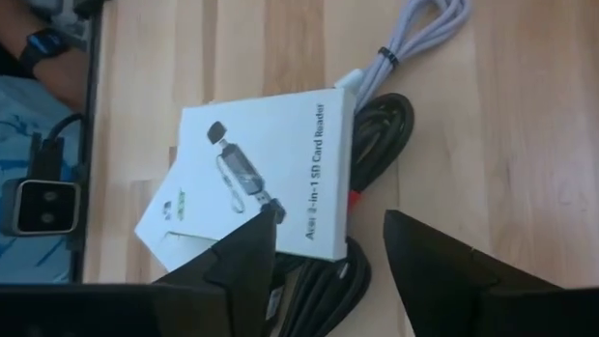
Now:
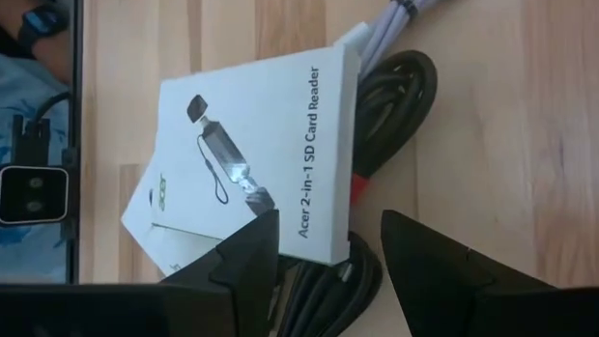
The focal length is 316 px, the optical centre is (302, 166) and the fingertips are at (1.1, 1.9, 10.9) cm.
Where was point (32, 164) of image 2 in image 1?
[47, 179]
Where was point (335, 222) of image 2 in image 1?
[336, 226]
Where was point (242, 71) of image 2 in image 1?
[257, 104]
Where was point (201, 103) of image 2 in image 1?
[220, 128]
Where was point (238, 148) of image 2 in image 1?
[254, 166]
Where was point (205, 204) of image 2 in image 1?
[222, 213]
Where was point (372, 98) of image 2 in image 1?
[364, 128]
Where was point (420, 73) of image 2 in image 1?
[402, 111]
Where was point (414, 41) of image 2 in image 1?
[396, 84]
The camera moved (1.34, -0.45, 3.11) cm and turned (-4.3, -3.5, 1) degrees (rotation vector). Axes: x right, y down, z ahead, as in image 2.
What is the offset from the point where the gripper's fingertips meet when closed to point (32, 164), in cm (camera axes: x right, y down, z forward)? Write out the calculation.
Same point in image 1: (47, 179)
Lens distortion: small
Corrected for the turn = (47, 179) rotated by (4.3, 3.5, -1) degrees = (78, 159)
Parallax in x = 78 - 32 = 46 px
Pixels from centre = 78 - 302 = -224 px
Depth = (focal length × move right - pixels from centre × move ahead) / parallax = (316 × 1.34 - (-224) × 3.11) / 46 = (423.44 - (-696.64)) / 46 = 1120.08 / 46 = 24.3 cm
Right of the camera ≈ -21.0 cm
Down from the camera ≈ -0.2 cm
From the fingertips = (right, down, depth) - fingertips = (-21.0, -0.2, 24.3) - (1.1, 1.9, 10.9) = (-22.1, -2.1, 13.4) cm
Between the fingers? no
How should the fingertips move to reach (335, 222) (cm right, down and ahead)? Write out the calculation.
Same point in image 1: (336, 226)
Lens distortion: small
Corrected for the turn = (336, 226) rotated by (4.3, 3.5, -1) degrees = (356, 201)
Parallax in x = 356 - 335 = 21 px
Pixels from centre = 356 - 302 = 54 px
Depth = (focal length × move right - pixels from centre × move ahead) / parallax = (316 × 1.34 - 54 × 3.11) / 21 = (423.44 - 167.94) / 21 = 255.5 / 21 = 12.2 cm
Right of the camera = (x - centre x) × depth / focal length = (335 - 302) × 12.2 / 316 = 1.3 cm
Down from the camera = (y - centre y) × depth / focal length = (222 - 166) × 12.2 / 316 = 2.2 cm
From the fingertips = (right, down, depth) - fingertips = (1.3, 2.2, 12.2) - (1.1, 1.9, 10.9) = (0.2, 0.3, 1.3) cm
Between the fingers? maybe
